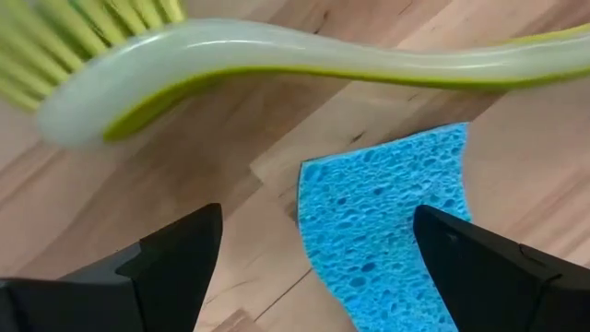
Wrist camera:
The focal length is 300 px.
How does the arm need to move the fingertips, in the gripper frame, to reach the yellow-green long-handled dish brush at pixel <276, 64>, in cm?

1.7 centimetres to the left; 5.4 centimetres up; 0.4 centimetres forward

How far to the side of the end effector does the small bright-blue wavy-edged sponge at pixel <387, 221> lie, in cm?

2.2 centimetres to the right

